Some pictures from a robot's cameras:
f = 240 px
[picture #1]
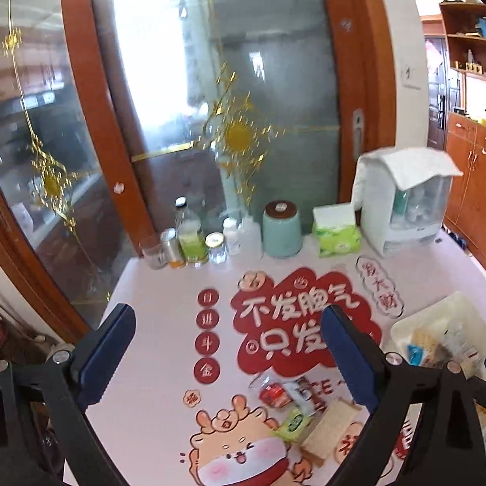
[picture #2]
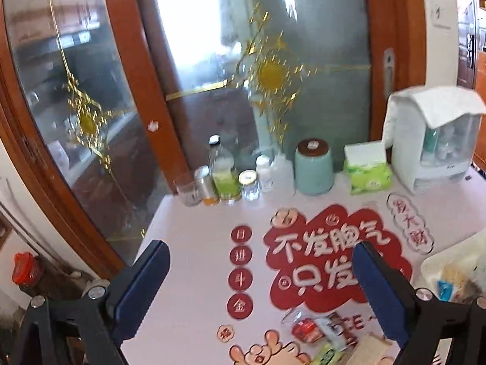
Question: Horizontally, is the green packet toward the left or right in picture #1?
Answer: Right.

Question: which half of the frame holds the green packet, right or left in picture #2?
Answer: Right.

